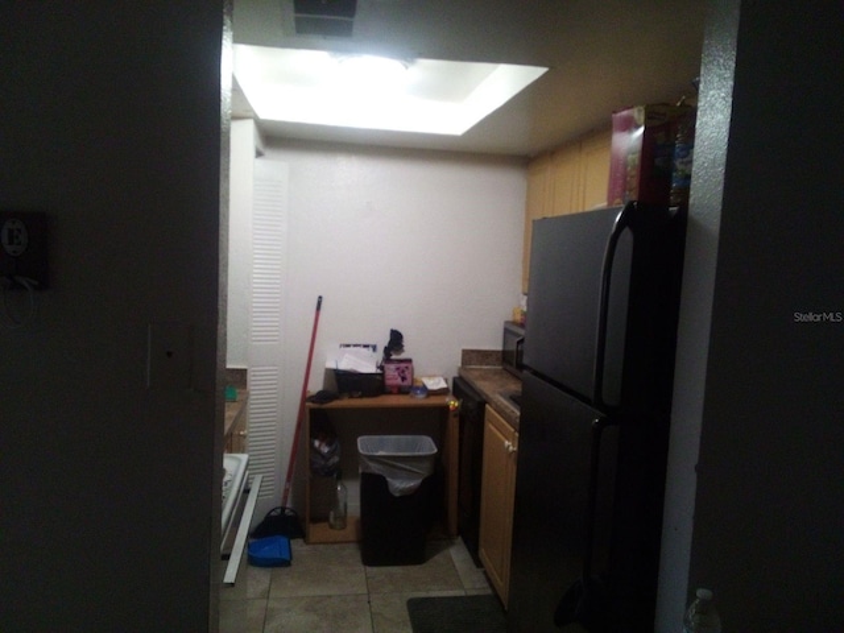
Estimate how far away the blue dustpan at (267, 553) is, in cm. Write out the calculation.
Opposite edges: (247, 551), (292, 551)
Actual span ≈ 22.9 cm
Apparent span = 292 - 247 = 45 px
Focal length ≈ 520 px
Distance = focal length · actual span / apparent span = 520 · 22.9 / 45 = 264.6 cm
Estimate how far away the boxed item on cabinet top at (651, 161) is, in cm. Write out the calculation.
Opposite edges: (654, 104), (653, 204)
Actual span ≈ 25.0 cm
Apparent span = √((654 - 653)² + (204 - 104)²) = 100 px
Distance = focal length · actual span / apparent span = 520 · 25.0 / 100 = 130.0 cm
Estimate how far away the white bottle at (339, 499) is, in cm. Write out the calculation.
Opposite edges: (341, 469), (336, 530)
Actual span ≈ 34.7 cm
Apparent span = √((341 - 336)² + (530 - 469)²) = 61 px
Distance = focal length · actual span / apparent span = 520 · 34.7 / 61 = 295.8 cm
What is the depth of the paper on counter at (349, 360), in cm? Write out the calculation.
Opposite edges: (325, 362), (379, 361)
Actual span ≈ 31.3 cm
Apparent span = √((379 - 325)² + (362 - 361)²) = 54 px
Distance = focal length · actual span / apparent span = 520 · 31.3 / 54 = 301.4 cm
